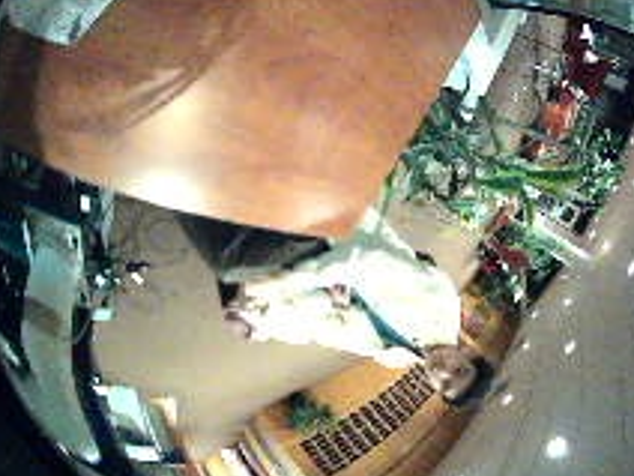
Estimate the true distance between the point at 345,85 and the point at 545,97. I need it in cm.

518.8 cm

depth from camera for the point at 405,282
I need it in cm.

67.9 cm

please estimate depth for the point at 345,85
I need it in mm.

260 mm

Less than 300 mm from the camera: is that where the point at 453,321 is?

No

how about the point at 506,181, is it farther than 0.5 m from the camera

No

